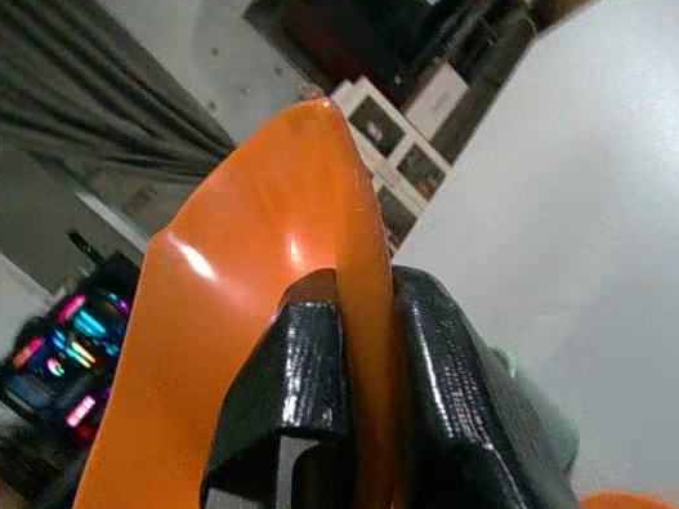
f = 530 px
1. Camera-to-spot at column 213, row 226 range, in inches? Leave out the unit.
7.5
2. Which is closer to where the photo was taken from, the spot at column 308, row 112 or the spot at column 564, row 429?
spot at column 308, row 112
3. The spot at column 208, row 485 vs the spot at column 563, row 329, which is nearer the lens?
spot at column 208, row 485
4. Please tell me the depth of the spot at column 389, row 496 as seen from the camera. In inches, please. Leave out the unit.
2.6
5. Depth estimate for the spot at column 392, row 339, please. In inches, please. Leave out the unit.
2.8
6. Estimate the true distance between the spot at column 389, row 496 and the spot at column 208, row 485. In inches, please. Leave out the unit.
0.9
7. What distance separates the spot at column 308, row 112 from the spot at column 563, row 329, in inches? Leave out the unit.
17.5
